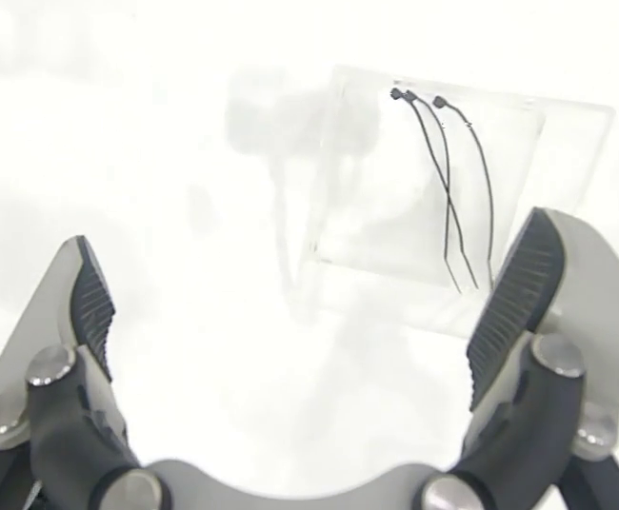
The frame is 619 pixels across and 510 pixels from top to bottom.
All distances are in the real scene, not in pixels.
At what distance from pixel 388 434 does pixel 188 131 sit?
18.8cm

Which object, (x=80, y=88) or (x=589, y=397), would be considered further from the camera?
(x=80, y=88)

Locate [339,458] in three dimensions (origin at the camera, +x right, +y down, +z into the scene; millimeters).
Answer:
(16, 110, 249)

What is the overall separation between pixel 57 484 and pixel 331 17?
0.177 m

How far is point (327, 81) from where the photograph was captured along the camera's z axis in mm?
180

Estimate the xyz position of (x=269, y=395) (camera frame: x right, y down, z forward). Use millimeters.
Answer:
(-22, 75, 241)

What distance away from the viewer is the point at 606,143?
0.578ft

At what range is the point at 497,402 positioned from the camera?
77 millimetres

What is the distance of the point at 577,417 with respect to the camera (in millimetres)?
71

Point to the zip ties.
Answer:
[447, 185]

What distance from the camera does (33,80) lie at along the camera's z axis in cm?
19.3

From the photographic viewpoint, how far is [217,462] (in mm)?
262

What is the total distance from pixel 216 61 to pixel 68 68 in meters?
0.074

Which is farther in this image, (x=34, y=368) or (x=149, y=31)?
(x=149, y=31)

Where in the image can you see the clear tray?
[564,140]

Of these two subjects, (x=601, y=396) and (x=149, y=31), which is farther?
(x=149, y=31)

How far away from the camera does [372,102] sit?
18.1cm

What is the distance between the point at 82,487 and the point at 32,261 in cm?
20.2

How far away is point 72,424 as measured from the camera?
0.075 meters
